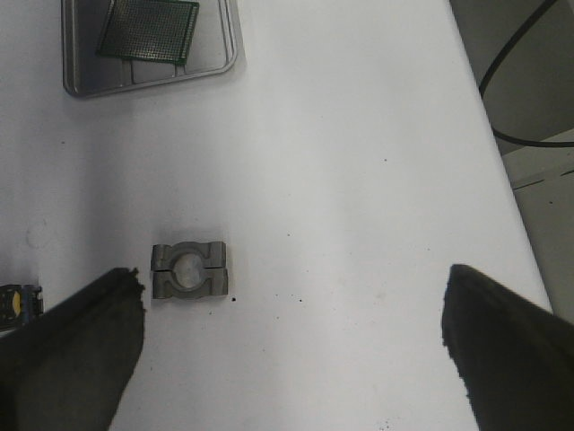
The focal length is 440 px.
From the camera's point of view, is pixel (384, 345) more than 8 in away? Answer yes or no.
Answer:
Yes
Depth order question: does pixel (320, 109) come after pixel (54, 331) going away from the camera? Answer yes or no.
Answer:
Yes
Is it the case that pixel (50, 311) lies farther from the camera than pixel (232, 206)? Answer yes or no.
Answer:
No
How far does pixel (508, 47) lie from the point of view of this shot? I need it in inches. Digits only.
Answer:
13.8
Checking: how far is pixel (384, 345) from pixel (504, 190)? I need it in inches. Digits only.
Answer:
5.5
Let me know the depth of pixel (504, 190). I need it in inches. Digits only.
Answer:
12.6
